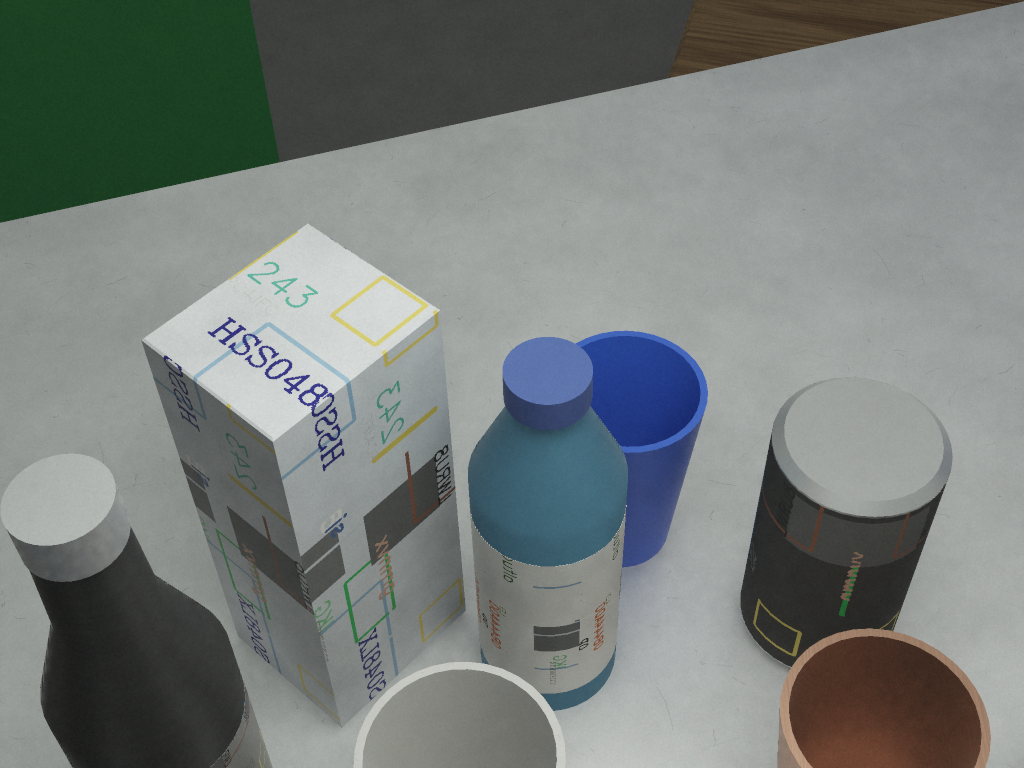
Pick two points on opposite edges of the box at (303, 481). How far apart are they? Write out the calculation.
True span ~ 10.2 cm
Endpoints: (199, 516), (450, 434)
Span in the image = sqrt((450 - 199)**2 + (516 - 434)**2) = 264 px
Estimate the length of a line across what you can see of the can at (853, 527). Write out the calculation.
True span ~ 6.3 cm
Endpoints: (757, 509), (925, 541)
Span in the image = sqrt((925 - 757)**2 + (541 - 509)**2) = 171 px
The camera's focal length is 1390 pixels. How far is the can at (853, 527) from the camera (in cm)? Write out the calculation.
Depth = focal length * true span / span in the image = 1390 * 6.3 / 171 = 51.2 cm
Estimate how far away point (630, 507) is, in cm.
57.9
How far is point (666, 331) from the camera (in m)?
0.72
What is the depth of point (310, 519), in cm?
47.1
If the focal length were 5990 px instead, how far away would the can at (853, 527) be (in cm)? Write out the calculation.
Depth = focal length * true span / span in the image = 5990 * 6.3 / 171 = 220.7 cm
